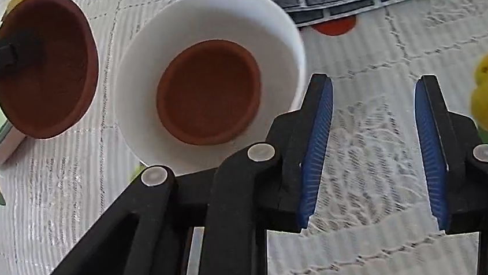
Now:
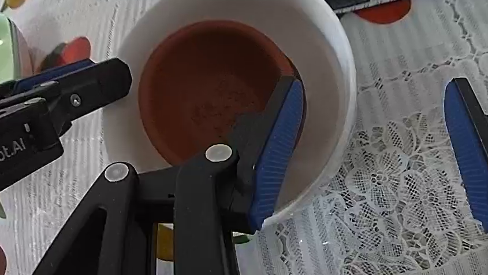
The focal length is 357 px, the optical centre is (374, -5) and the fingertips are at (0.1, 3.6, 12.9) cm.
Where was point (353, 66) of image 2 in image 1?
[307, 68]
